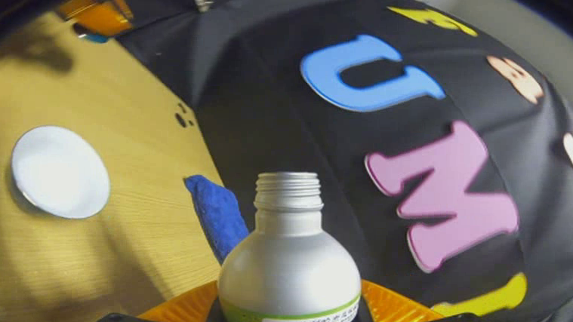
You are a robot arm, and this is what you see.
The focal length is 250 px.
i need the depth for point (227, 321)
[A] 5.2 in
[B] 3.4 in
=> [B]
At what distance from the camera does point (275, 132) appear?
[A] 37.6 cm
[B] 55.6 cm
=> [B]
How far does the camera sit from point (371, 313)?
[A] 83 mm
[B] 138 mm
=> [A]
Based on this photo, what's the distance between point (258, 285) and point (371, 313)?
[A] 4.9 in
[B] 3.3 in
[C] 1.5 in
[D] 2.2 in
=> [D]
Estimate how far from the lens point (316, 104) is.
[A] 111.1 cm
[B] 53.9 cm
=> [B]
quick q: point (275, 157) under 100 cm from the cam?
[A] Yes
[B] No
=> [A]
